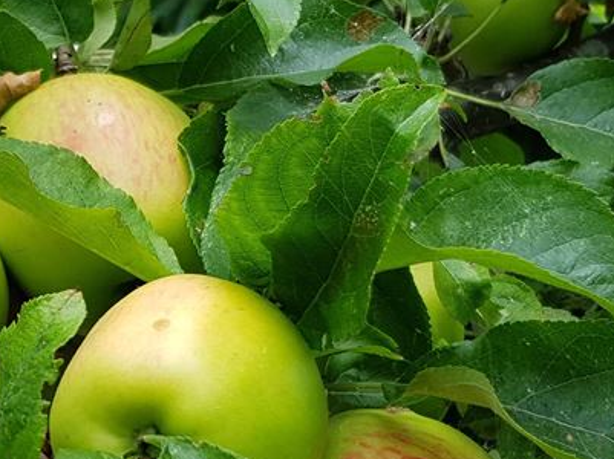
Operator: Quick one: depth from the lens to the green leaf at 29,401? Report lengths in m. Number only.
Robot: 0.404
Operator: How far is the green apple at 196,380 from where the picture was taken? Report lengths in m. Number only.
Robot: 0.414
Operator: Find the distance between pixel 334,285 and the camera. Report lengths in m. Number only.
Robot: 0.438
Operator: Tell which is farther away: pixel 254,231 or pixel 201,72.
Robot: pixel 201,72
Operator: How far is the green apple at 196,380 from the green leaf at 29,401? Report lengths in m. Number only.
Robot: 0.043
